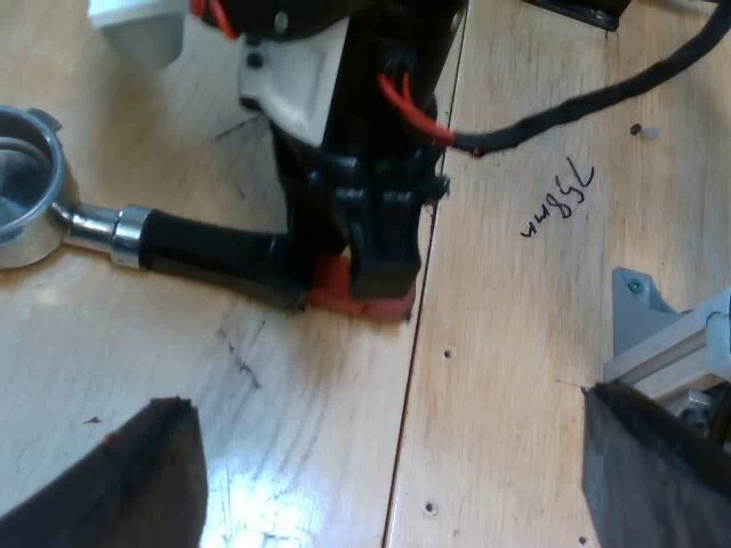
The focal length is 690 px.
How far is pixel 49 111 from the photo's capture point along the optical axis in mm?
328

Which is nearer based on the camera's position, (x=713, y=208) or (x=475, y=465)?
(x=475, y=465)

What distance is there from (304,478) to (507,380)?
10.6 centimetres

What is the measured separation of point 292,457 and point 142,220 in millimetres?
118

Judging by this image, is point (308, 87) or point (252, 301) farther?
point (252, 301)

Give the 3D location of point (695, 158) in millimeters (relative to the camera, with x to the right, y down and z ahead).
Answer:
(193, -80, 421)

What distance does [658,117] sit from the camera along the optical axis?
1.410 ft

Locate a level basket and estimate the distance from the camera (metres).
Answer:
[17,188], 0.287 metres

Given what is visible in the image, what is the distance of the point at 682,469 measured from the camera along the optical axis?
87 millimetres

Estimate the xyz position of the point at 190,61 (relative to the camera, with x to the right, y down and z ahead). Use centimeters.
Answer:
(-9.5, -11.9, 36.1)

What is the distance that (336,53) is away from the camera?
8.33 inches

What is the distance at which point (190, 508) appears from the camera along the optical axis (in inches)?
4.41

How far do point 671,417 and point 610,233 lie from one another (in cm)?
29.4

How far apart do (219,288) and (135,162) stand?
0.247 ft

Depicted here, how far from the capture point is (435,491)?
0.294 metres

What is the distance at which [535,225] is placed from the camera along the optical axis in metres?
0.370

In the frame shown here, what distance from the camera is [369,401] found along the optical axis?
30.5 centimetres

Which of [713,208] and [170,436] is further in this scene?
[713,208]
